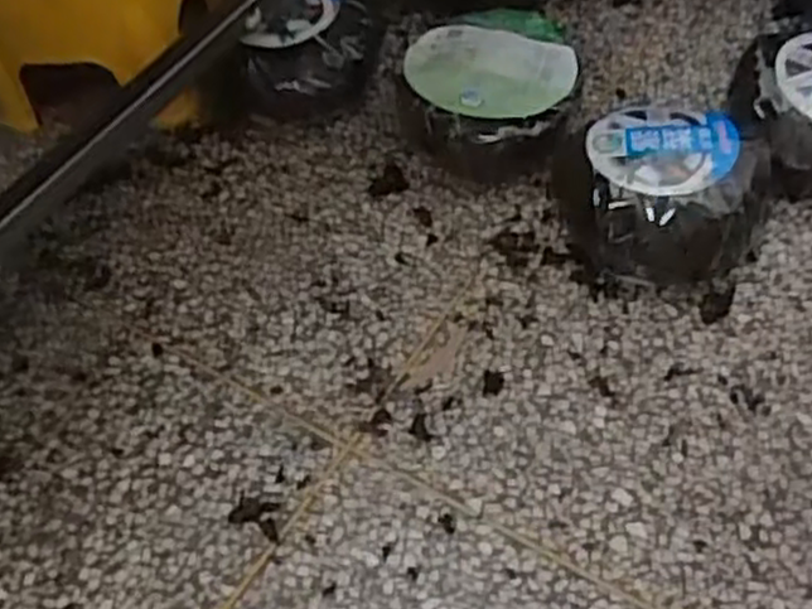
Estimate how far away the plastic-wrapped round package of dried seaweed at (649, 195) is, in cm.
77.5
